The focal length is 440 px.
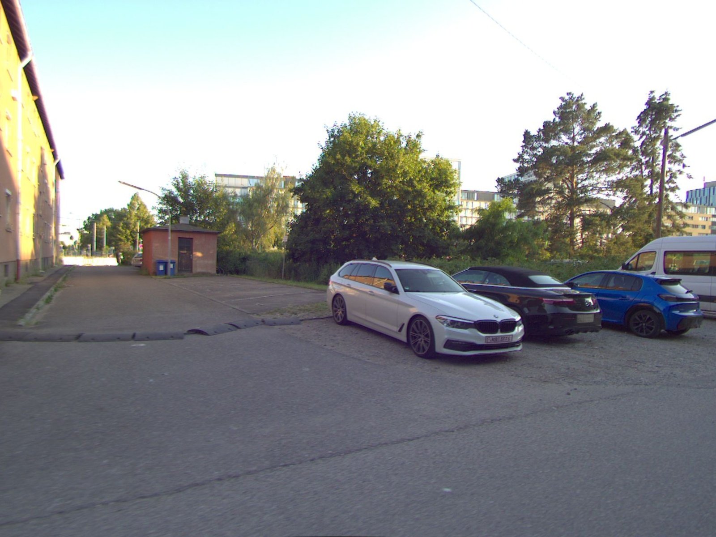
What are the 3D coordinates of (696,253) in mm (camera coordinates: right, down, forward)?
(10872, -442, 14643)

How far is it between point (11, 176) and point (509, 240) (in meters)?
25.7

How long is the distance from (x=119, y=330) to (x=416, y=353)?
5522 millimetres

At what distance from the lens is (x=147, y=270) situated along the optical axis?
92.9 feet

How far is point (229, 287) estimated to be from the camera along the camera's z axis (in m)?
17.2

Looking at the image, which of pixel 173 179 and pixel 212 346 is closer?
pixel 212 346

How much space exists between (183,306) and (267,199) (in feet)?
125

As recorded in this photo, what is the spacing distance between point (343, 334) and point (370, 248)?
18.7 metres

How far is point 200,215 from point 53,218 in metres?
19.5

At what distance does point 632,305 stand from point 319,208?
66.0 ft

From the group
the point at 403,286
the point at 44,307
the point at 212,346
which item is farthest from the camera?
the point at 44,307

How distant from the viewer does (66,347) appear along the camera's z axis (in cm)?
656

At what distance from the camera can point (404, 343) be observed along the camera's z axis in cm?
802

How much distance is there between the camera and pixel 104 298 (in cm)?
1326

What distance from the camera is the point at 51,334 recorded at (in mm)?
7131

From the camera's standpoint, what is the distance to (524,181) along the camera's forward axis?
43942 mm

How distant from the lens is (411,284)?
950cm

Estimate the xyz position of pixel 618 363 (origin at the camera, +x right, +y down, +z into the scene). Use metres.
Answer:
(4.27, 1.50, 7.42)

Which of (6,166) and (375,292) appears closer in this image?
(375,292)

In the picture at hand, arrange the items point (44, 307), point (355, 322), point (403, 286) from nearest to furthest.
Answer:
point (403, 286)
point (355, 322)
point (44, 307)

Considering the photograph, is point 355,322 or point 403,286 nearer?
point 403,286

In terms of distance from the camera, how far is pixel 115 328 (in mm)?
8101

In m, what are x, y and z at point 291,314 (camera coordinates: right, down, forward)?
(-1.64, 1.08, 10.77)
